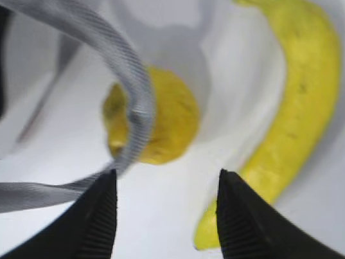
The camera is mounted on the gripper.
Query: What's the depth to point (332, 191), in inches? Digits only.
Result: 10.3
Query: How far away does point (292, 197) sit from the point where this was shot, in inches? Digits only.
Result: 10.9
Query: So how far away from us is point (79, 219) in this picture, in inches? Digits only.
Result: 3.3
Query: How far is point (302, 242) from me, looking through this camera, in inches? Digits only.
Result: 2.9
